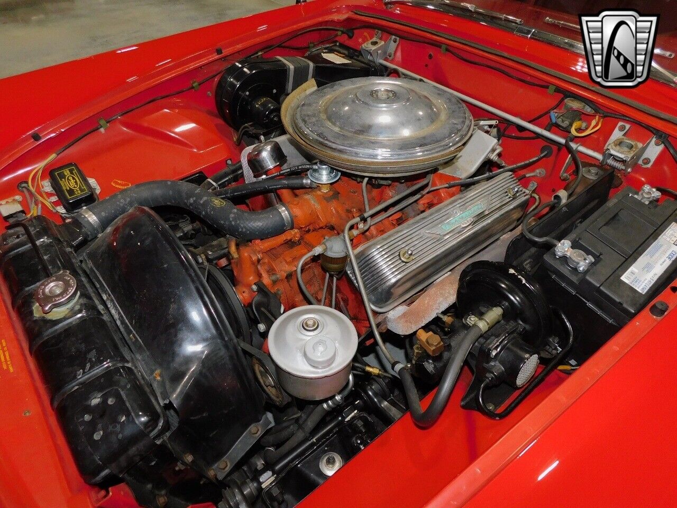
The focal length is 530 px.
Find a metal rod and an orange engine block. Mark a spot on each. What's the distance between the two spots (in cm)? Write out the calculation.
Metal rod: at (498, 112), depth ≈ 117.4 cm
Orange engine block: at (309, 234), depth ≈ 101.6 cm
Gap across the image ≈ 49.8 cm
Depth gap = 117.4 - 101.6 = 15.8 cm
Distance = sqrt(gap across the image^2 + depth gap^2) = sqrt(49.8^2 + 15.8^2) = 52.2 cm
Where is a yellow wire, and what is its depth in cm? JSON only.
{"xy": [36, 186], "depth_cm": 102.8}
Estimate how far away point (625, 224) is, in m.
0.897
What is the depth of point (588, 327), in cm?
84.6
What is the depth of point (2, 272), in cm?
81.4
